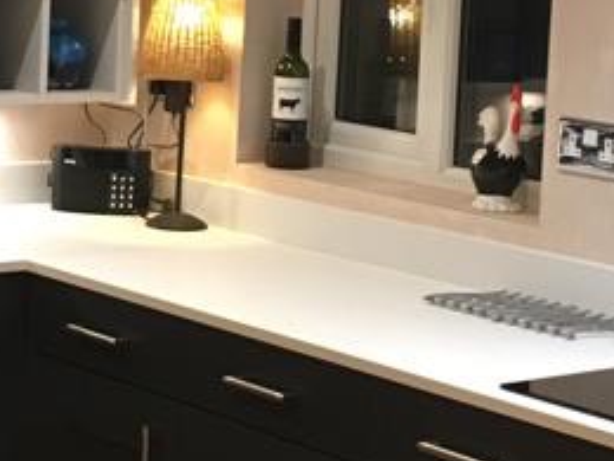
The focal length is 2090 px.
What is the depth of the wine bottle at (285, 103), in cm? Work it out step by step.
Opposite edges: (288, 18), (287, 170)
Real span ≈ 32.4 cm
Span in the image = √((288 − 287)² + (170 − 18)²) = 152 px
Depth = focal length × real span / span in the image = 2090 × 32.4 / 152 = 445.5 cm
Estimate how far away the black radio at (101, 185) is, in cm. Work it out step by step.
Opposite edges: (48, 181), (154, 181)
Real span ≈ 23.0 cm
Span in the image = 154 − 48 = 106 px
Depth = focal length × real span / span in the image = 2090 × 23.0 / 106 = 453.5 cm
